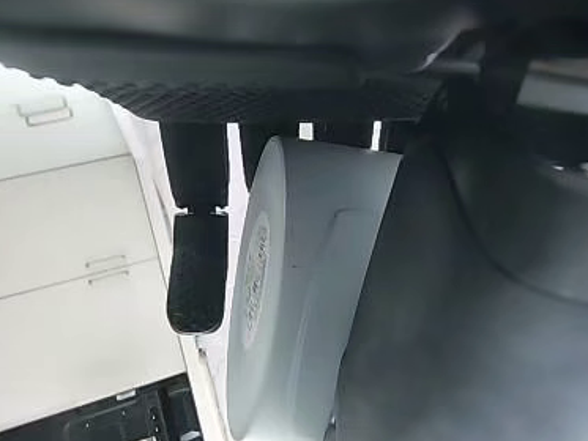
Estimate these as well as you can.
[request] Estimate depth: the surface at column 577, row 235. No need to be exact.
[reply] The camera is 5 centimetres from the surface at column 577, row 235.
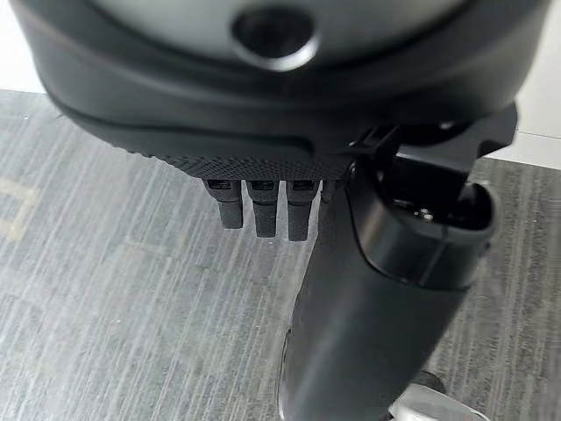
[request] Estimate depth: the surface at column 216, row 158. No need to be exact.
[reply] The camera is 7 centimetres from the surface at column 216, row 158.
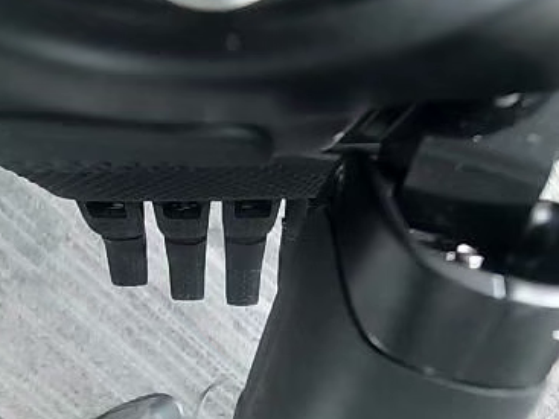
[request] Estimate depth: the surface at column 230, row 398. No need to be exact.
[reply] The camera is 60 centimetres from the surface at column 230, row 398.
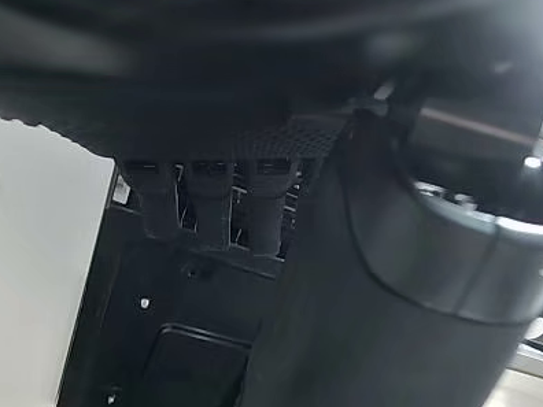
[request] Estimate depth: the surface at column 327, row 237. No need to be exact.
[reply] The camera is 6 centimetres from the surface at column 327, row 237.
